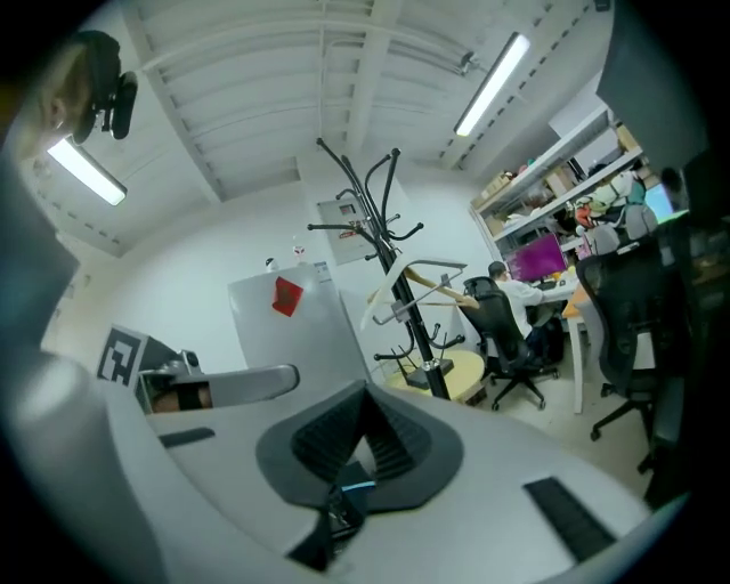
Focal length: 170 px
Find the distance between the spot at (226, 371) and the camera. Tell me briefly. About 113 centimetres.
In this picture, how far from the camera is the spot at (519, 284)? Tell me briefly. The depth is 111 centimetres.
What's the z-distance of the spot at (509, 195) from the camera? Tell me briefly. 166 centimetres.
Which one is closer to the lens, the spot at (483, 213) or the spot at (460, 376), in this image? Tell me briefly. The closer one is the spot at (460, 376).
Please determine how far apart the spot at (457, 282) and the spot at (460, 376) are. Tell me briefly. Around 104 centimetres.
